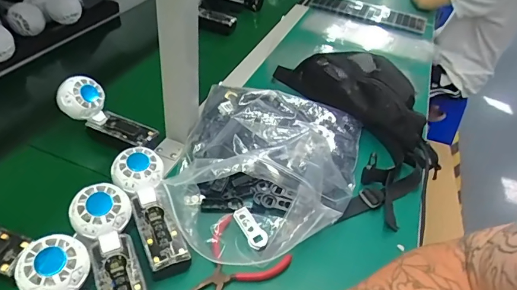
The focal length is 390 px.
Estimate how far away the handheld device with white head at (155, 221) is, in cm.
45.8
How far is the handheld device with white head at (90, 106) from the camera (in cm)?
57.8
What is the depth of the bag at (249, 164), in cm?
55.1
